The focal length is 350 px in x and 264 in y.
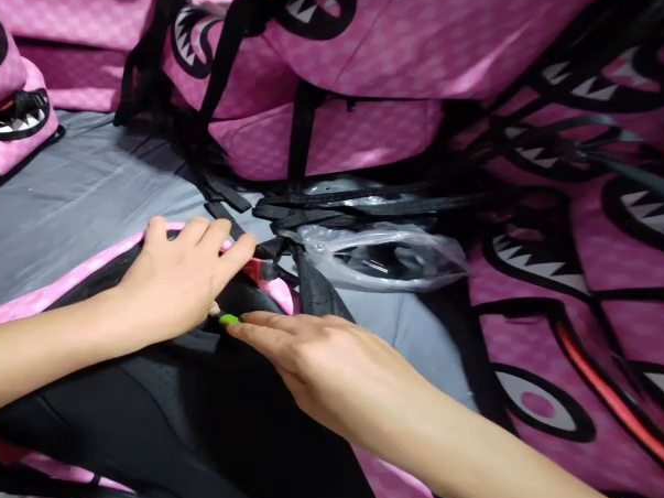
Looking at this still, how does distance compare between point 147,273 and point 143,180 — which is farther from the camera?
point 143,180

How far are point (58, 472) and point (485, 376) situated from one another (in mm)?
543

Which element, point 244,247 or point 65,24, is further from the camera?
point 65,24

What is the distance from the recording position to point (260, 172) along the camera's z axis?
60.4 centimetres

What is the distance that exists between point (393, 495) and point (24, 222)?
1.761 ft

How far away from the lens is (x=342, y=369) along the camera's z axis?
0.221 meters

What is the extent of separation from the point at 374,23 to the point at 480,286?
1.516 feet

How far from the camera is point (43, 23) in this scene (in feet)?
1.261

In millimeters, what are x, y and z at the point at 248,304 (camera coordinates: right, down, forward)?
(-71, 70, 331)

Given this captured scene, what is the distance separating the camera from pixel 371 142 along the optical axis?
0.619 meters

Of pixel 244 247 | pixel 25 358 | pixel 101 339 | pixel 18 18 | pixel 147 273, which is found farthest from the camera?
pixel 18 18

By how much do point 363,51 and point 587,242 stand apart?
40.1cm

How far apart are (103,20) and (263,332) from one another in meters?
0.642

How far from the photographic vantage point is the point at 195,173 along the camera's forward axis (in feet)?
1.871

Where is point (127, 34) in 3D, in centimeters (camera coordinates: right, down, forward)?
(-29.4, -46.2, 47.4)

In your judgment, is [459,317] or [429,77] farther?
[459,317]

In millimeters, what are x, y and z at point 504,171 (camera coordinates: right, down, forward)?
(236, -161, 734)

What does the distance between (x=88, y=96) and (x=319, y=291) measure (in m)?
0.627

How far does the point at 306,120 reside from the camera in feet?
1.584

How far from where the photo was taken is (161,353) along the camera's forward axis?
0.991 feet

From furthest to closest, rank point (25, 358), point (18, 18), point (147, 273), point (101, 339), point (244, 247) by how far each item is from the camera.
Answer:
point (18, 18)
point (244, 247)
point (147, 273)
point (101, 339)
point (25, 358)

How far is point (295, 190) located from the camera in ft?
2.015

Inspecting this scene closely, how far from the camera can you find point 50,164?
0.454 meters
